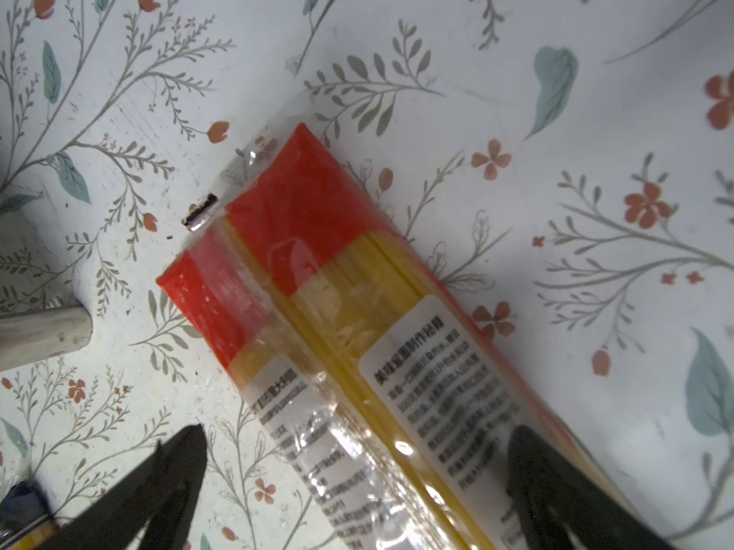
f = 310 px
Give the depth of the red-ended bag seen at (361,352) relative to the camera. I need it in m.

Estimated at 0.10 m.

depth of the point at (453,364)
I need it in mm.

About 97 mm from the camera.

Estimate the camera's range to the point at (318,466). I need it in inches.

It's roughly 4 in from the lens.

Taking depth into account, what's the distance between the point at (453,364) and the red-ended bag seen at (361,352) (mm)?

roughly 29 mm

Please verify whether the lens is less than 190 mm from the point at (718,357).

yes

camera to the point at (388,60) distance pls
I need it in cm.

12 cm.

